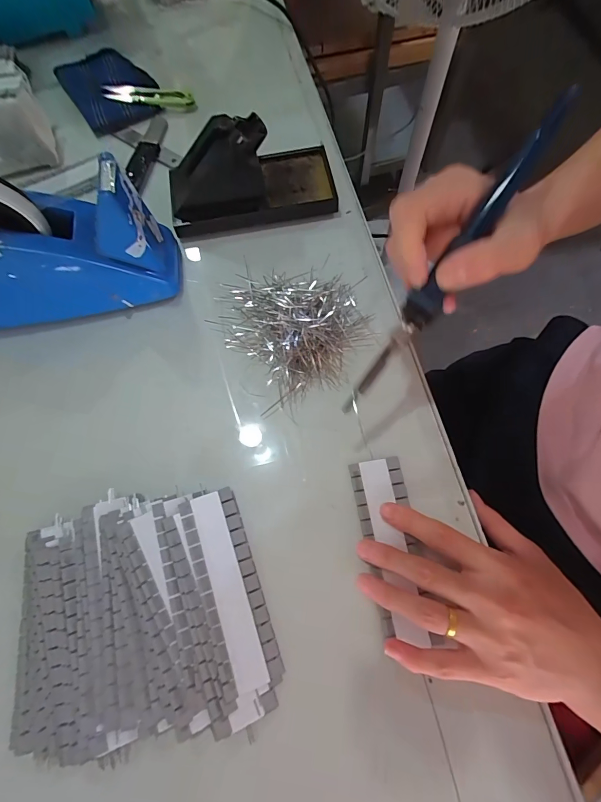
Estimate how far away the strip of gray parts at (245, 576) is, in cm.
25.8
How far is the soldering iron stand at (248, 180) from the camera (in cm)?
35.1
